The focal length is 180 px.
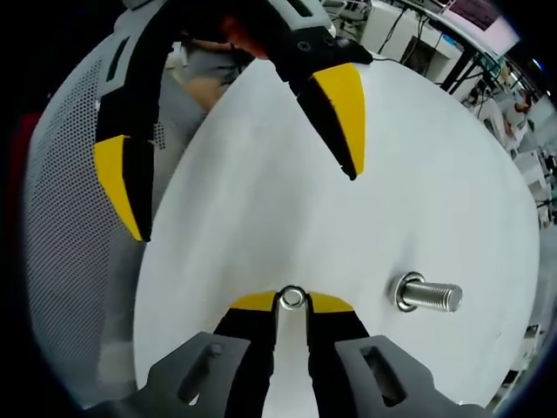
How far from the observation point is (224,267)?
136 millimetres

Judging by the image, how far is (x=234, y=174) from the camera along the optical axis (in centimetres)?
15.5

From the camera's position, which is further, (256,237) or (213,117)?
(213,117)

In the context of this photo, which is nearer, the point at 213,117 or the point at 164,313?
the point at 164,313

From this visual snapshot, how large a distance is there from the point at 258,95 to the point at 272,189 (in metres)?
0.122

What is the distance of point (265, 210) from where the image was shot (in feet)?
0.483

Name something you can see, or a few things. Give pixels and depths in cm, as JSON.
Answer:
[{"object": "bolt", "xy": [427, 295], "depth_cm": 8.6}]

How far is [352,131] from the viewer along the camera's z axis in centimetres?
6.5

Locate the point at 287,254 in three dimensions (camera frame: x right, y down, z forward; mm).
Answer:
(2, 32, 139)

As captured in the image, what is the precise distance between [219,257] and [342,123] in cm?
12.6

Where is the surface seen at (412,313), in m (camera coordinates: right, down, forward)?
(0.120, 0.095, 0.124)

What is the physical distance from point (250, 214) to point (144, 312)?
5.81 inches

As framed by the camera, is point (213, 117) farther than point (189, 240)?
Yes

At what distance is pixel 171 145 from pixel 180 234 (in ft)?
0.344

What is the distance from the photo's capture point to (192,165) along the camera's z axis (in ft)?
0.519

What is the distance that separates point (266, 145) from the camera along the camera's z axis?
0.162 metres

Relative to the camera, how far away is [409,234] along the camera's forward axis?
14.3 centimetres

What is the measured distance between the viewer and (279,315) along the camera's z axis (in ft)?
0.417
